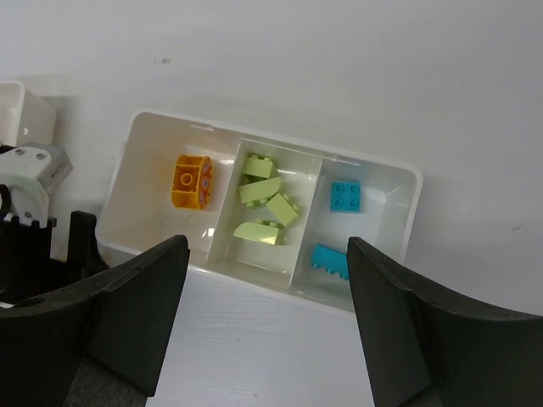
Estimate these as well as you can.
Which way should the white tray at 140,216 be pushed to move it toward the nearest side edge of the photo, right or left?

left

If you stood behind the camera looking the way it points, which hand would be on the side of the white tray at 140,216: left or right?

left

